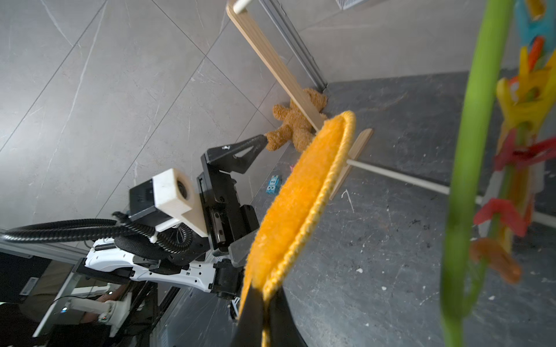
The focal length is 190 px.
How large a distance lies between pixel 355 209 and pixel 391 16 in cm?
46.5

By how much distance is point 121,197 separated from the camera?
0.64 metres

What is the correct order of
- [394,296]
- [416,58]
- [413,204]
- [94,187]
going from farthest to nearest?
[94,187]
[416,58]
[413,204]
[394,296]

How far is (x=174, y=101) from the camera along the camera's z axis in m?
0.64

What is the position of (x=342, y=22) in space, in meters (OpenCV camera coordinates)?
(0.226, -0.431, 0.590)

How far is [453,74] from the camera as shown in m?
0.48

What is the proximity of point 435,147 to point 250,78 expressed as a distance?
0.60m

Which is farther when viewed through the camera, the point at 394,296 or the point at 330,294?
the point at 330,294

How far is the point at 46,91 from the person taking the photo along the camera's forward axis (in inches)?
19.66

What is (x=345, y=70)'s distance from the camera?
2.429 ft

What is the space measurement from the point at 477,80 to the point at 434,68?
1.890 ft

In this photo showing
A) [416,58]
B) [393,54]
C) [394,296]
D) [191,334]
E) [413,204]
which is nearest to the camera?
[394,296]

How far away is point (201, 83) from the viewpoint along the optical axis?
66.1 centimetres

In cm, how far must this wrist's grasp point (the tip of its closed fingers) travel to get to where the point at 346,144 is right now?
8.1

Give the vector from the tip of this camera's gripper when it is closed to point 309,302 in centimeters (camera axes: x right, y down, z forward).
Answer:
(10.0, 23.8, 37.2)

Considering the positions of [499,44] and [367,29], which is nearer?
[499,44]

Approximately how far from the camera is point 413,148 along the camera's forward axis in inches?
18.32

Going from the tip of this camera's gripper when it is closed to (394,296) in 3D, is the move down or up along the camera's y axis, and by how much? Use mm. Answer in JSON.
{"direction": "down", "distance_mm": 165}

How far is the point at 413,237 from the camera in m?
0.39

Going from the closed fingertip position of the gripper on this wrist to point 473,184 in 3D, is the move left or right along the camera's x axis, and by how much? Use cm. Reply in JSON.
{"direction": "right", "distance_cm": 10.9}

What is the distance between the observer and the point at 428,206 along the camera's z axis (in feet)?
1.29

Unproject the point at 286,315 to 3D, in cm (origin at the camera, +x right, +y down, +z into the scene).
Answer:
(0.6, 4.6, 6.7)

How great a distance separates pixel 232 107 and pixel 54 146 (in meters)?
0.52

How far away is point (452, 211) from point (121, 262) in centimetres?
50.7

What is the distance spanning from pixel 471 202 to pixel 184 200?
0.657ft

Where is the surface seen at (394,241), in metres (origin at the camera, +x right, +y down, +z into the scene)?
(0.266, 0.131, 0.405)

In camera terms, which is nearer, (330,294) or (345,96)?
(330,294)
